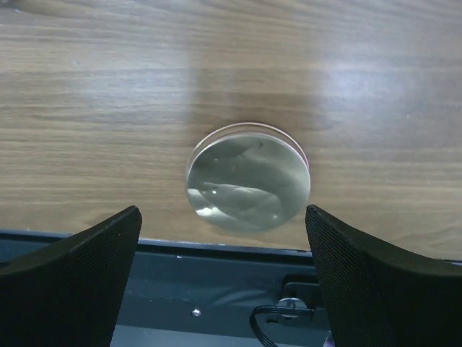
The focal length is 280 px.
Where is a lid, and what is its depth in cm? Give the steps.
Location: (249, 177)
Edges: (186, 177), (310, 177)
Span in the image = 310 − 186 = 124 px
Real span ≈ 8.0 cm
Depth = focal length × real span / span in the image = 280 × 8.0 / 124 = 18.1 cm
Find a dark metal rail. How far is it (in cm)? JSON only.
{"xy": [216, 289], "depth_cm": 27.3}
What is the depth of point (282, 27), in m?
0.149
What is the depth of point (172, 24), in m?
0.153
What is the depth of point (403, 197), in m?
0.199
